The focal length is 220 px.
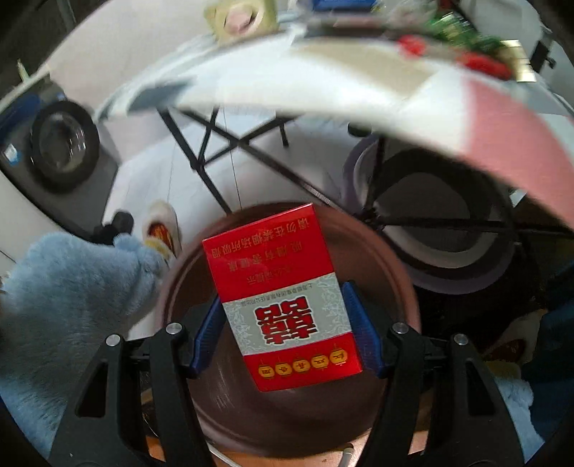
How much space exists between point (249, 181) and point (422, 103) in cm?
72.3

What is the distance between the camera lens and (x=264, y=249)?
9.6 centimetres

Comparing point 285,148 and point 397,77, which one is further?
point 285,148

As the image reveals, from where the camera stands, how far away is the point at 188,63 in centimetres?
15.9

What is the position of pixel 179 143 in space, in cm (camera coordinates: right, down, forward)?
(-22.2, -17.9, 39.0)

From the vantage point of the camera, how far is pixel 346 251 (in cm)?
23.7

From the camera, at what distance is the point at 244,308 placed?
0.317ft

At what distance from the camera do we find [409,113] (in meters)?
0.06

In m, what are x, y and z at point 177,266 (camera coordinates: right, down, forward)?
(-0.123, 0.040, 0.224)

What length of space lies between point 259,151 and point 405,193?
1.400ft

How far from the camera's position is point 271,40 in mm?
136

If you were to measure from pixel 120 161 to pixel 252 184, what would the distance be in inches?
42.37

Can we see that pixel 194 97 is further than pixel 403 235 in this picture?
No

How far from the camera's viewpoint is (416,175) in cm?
55.1

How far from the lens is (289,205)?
0.23 metres

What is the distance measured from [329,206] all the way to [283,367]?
243 millimetres

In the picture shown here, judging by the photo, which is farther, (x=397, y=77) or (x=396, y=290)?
(x=396, y=290)
